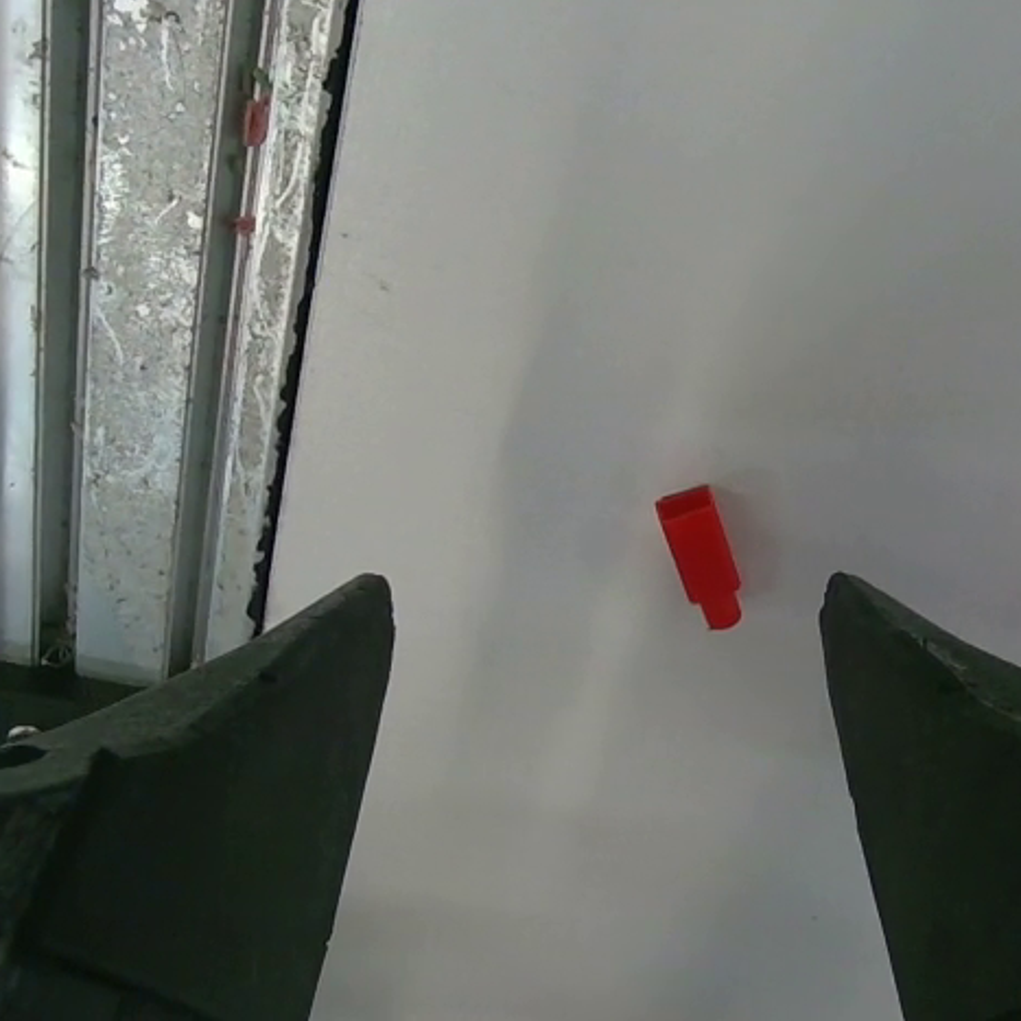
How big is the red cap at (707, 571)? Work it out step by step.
Real size ≈ 3.5 cm
Endpoints: (681, 492), (726, 629)
Size in pixels = √((726 - 681)² + (629 - 492)²) = 144 px
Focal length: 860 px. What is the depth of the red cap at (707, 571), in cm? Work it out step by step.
Depth = focal length · real size / size in pixels = 860 · 3.5 / 144 = 20.9 cm
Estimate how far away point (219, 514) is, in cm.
19.2
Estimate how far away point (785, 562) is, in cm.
20.9
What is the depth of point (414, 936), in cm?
25.6
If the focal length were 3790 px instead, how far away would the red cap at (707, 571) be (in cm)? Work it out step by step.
Depth = focal length · real size / size in pixels = 3790 · 3.5 / 144 = 92.1 cm
